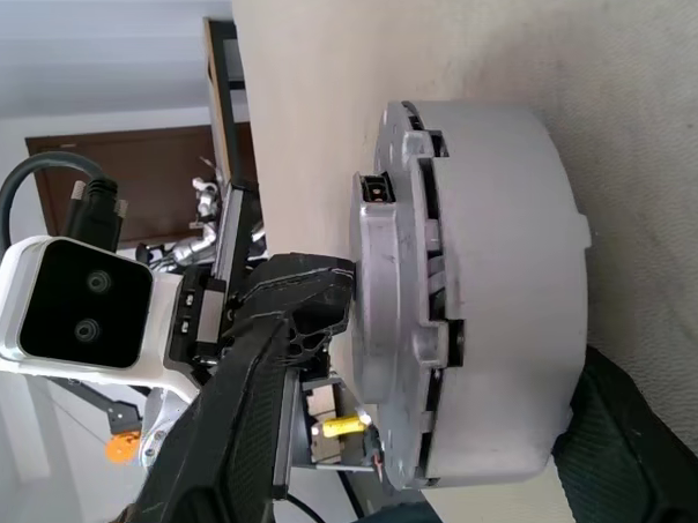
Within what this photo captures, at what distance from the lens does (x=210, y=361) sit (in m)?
0.160

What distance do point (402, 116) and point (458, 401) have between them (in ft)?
0.181

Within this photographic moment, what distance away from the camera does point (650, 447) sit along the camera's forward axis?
0.067m

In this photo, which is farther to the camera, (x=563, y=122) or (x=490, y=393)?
(x=563, y=122)

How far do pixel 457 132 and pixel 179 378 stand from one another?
0.127 meters

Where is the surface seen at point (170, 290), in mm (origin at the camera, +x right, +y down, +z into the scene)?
(-66, 11, 166)

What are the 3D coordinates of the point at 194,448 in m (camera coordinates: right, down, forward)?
(-0.022, 0.027, 0.064)

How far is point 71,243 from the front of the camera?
5.45 inches

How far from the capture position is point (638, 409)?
72 mm

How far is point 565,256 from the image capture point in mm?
74

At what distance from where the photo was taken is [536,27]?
9.9 centimetres

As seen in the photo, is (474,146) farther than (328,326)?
No

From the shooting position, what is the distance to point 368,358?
0.292 ft

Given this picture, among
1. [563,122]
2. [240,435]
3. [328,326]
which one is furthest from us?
[328,326]

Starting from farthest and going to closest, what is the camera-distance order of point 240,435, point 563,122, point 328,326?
point 328,326, point 563,122, point 240,435

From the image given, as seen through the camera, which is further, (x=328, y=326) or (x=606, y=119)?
(x=328, y=326)

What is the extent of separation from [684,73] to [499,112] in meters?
0.029

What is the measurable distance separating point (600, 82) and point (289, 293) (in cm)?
8.4

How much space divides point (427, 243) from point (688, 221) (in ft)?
0.142

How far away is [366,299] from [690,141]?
0.059 m

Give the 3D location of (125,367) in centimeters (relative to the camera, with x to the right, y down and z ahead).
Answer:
(-7.4, 3.5, 14.9)

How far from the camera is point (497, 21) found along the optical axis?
0.113m

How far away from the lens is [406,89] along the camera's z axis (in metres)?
0.171
